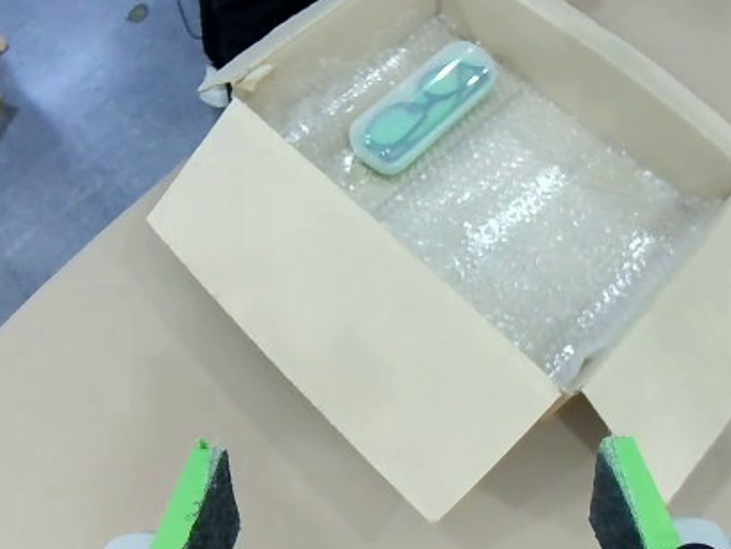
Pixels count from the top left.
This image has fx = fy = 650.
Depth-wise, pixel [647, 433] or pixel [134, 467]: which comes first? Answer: pixel [647, 433]
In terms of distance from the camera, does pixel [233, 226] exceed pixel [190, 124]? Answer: No.
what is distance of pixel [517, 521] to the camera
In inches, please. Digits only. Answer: 18.7
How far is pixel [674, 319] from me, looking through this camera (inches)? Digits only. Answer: 16.5
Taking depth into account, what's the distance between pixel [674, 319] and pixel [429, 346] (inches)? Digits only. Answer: 6.9
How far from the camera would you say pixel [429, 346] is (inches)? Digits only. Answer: 17.3
